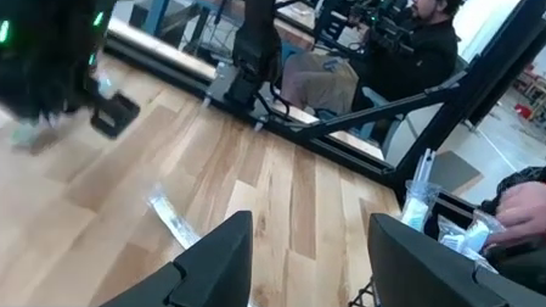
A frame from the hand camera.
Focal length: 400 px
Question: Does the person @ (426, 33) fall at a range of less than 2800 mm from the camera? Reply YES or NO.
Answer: YES

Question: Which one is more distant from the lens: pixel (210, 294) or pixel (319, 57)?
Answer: Pixel (319, 57)

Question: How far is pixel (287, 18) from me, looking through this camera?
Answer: 1829 mm

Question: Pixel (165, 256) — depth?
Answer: 415 mm

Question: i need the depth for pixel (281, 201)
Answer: 597 mm

